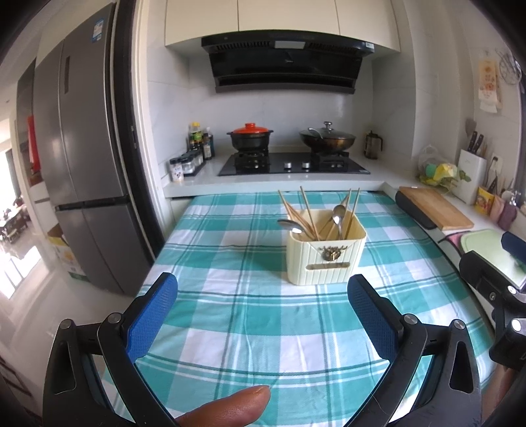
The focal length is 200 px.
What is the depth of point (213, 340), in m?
0.318
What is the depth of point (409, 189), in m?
0.678
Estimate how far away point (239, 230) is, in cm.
63.4
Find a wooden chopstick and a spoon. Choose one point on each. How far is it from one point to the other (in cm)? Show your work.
Wooden chopstick: at (313, 223), depth: about 45.2 cm
Spoon: at (287, 224), depth: about 42.1 cm
Gap across the image: about 6.2 cm
Depth gap = 45.2 - 42.1 = 3.1 cm
Distance = sqrt(gap across the image^2 + depth gap^2) = sqrt(6.2^2 + 3.1^2) = 6.9 cm
